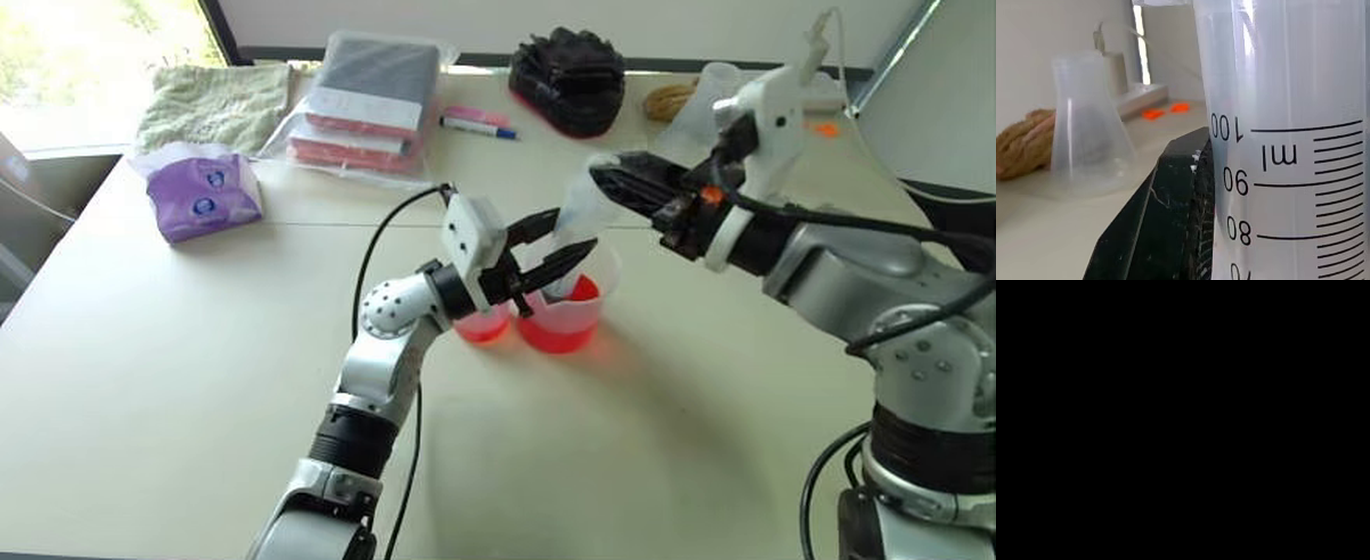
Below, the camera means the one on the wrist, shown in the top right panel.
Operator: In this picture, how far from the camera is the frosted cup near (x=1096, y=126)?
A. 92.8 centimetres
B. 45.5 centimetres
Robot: B.
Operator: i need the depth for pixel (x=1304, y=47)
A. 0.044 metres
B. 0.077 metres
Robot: B.
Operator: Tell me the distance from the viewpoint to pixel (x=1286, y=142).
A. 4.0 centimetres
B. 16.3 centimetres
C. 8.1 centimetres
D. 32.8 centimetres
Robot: C.
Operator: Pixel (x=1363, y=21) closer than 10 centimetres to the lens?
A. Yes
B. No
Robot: A.
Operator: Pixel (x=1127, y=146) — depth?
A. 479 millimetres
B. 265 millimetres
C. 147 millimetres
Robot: A.
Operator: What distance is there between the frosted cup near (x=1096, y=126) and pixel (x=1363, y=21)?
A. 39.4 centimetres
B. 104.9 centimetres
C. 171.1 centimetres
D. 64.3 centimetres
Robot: A.
